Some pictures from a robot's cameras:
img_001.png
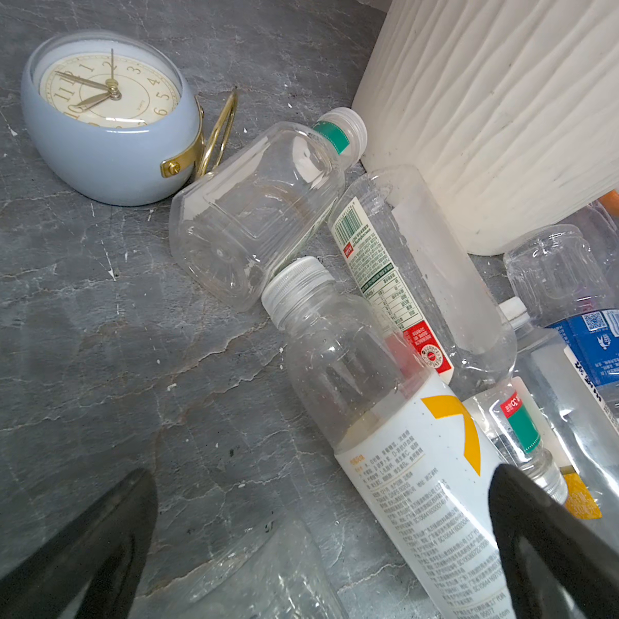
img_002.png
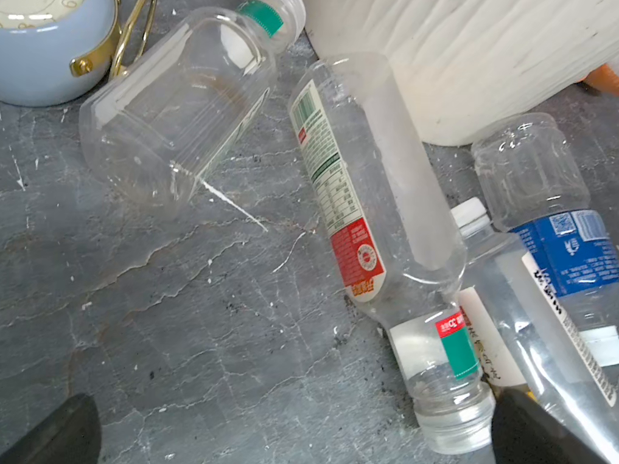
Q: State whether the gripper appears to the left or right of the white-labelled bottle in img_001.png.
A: left
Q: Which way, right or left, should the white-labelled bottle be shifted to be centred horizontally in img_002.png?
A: right
